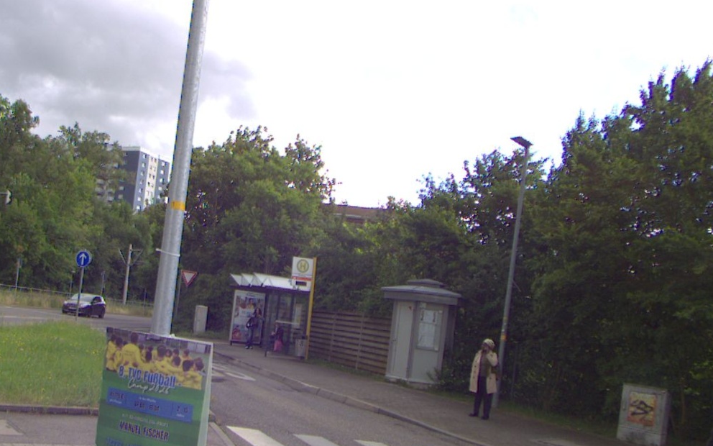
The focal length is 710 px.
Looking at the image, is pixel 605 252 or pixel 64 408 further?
pixel 605 252

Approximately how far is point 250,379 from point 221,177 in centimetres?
2635

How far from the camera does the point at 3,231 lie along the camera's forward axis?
238 feet

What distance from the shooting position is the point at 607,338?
55.3 feet

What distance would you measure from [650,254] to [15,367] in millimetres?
11392

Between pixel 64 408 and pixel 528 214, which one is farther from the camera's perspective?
pixel 528 214

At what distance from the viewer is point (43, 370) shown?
409 inches

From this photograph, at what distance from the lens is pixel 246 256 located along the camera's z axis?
3431 centimetres

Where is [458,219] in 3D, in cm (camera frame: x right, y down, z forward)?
(273, -6, 2058)

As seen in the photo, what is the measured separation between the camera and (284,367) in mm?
20526

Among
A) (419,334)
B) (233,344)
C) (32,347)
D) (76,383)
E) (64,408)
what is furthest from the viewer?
(233,344)

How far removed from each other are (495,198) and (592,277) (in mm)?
5187

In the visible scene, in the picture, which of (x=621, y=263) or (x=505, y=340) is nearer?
(x=621, y=263)

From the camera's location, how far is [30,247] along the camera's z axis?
74.1 m

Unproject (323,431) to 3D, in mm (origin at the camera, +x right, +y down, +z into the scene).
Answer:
(-488, 3058, 10663)

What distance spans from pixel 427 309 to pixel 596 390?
4454 mm

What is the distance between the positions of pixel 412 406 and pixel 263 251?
59.8ft

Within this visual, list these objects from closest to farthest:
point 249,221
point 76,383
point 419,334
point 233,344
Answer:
point 76,383 < point 419,334 < point 233,344 < point 249,221

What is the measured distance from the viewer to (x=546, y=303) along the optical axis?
1767cm

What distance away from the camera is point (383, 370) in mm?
20674

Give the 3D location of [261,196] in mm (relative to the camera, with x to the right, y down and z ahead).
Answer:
(-4387, -1154, 32518)

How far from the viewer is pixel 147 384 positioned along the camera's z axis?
12.8 ft

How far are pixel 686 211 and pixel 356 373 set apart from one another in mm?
10149
